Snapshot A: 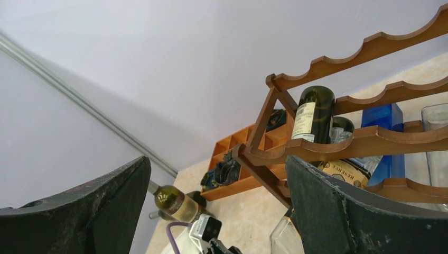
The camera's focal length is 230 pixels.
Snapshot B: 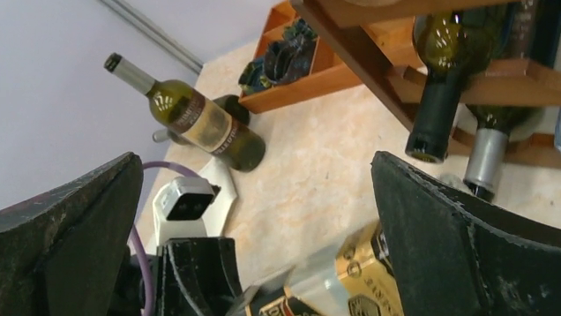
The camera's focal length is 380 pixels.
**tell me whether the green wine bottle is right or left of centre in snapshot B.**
Right.

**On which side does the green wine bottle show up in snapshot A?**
Right.

